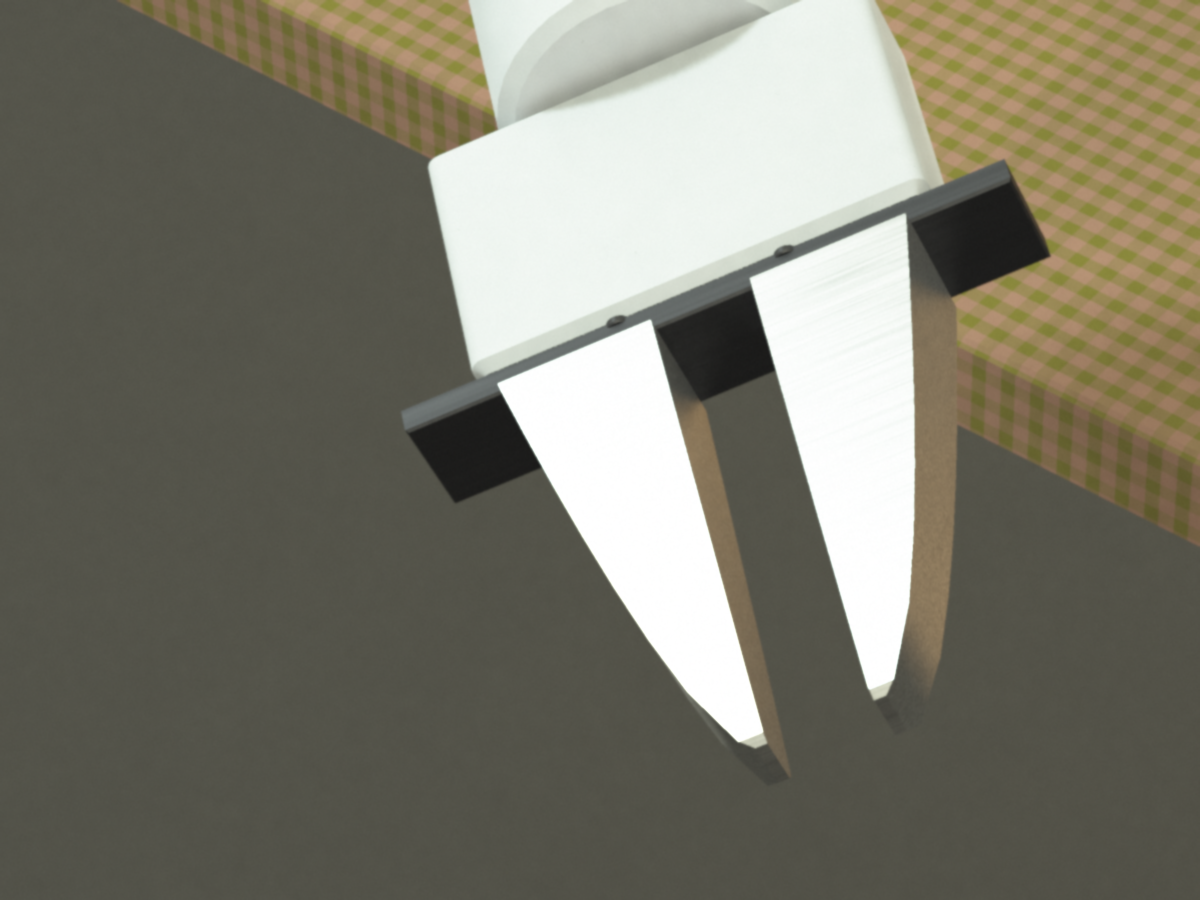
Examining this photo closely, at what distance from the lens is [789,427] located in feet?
7.421

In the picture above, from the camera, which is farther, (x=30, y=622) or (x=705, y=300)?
(x=30, y=622)

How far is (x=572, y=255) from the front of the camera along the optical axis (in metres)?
0.988

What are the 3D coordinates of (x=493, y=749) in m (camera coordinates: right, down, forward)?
(-0.043, 0.121, 2.129)

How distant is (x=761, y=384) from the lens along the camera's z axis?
2282 millimetres

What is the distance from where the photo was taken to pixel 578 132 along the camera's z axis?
3.306ft

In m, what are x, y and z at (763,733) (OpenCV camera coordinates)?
(0.028, 0.049, 0.909)

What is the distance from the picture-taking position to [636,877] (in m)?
2.077

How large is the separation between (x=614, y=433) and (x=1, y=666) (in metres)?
1.241

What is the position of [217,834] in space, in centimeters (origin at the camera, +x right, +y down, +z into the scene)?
(-15.3, 15.4, 209.9)

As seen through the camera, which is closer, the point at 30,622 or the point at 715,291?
the point at 715,291

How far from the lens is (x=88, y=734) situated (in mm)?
2140

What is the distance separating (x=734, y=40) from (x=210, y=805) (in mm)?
1141

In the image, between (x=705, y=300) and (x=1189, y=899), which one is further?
(x=1189, y=899)

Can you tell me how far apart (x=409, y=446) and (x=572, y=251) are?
1.273 metres

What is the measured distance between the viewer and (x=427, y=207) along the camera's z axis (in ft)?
7.783

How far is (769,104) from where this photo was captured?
99.2 centimetres

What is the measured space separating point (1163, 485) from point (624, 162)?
283mm

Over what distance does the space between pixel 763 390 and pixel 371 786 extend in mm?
281

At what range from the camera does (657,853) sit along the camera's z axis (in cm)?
208.6

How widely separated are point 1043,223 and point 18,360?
3.537ft
